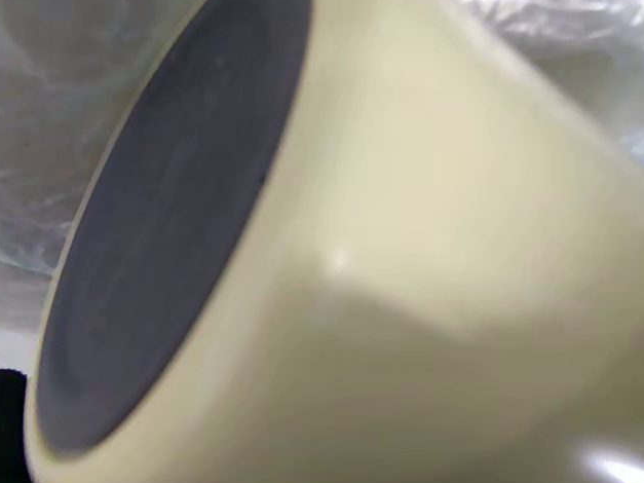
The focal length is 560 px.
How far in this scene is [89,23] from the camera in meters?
0.086

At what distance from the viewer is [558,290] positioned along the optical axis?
63 millimetres

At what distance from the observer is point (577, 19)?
0.097 meters

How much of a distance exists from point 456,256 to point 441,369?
0.012 m

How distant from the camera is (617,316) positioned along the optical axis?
0.222 ft

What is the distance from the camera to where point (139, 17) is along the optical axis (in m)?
0.087

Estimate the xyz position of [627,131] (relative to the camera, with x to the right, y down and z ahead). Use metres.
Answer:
(0.060, -0.021, 0.119)

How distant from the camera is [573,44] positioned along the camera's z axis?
0.101 meters

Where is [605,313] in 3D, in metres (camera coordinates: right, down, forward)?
(0.032, 0.008, 0.066)

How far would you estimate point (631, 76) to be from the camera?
0.108 meters

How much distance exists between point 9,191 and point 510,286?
102 mm

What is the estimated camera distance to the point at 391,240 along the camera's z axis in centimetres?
5.4

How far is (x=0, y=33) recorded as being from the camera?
0.280 feet

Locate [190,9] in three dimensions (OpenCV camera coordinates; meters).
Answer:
(-0.020, -0.035, 0.086)
